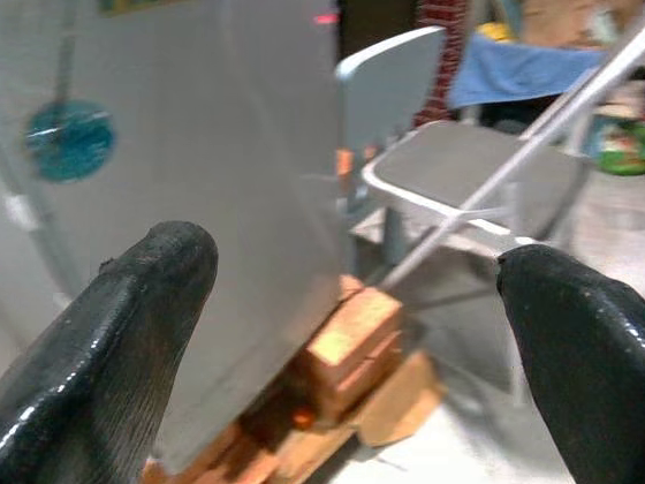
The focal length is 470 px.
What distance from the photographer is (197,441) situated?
2.084 feet

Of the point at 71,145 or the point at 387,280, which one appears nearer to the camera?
the point at 71,145

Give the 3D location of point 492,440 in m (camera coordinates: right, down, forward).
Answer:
(0.312, 0.366, 0.868)

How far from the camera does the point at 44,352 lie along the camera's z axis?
0.059 meters

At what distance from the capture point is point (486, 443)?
0.865 meters

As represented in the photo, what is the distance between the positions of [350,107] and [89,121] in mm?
523

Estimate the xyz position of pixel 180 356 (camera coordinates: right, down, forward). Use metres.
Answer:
(-0.028, 0.022, 0.090)

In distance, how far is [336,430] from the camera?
2.831 ft

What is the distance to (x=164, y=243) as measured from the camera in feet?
0.269

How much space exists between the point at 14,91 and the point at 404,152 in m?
0.741

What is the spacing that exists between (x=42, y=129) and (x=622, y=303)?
0.388 metres

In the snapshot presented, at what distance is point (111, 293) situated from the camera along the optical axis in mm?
67

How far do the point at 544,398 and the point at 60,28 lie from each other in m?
0.387

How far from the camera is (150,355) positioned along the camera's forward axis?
7.2cm

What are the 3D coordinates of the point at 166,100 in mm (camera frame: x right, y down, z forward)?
(-145, -131, 424)

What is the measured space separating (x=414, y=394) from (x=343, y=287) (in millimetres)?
257

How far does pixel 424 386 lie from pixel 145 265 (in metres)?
0.935

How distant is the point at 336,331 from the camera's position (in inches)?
33.29

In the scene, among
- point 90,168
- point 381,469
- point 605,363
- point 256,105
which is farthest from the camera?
point 381,469

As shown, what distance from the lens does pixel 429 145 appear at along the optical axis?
0.969 metres

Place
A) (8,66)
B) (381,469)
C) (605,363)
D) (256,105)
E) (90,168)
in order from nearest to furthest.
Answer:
(605,363) < (8,66) < (90,168) < (256,105) < (381,469)

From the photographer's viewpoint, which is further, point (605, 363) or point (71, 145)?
point (71, 145)

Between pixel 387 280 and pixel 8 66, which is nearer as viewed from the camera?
pixel 8 66
